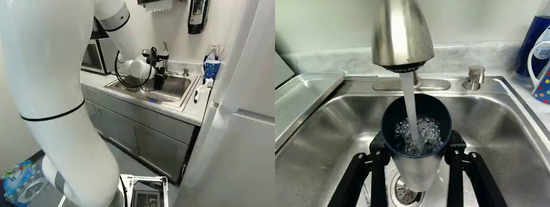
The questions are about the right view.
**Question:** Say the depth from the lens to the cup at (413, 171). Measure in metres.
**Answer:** The camera sees the cup at (413, 171) at a depth of 0.113m.

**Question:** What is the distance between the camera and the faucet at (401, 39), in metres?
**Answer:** From the lens, the faucet at (401, 39) is about 0.073m away.

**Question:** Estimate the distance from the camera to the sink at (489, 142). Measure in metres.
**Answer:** The sink at (489, 142) has a depth from the camera of 0.326m.

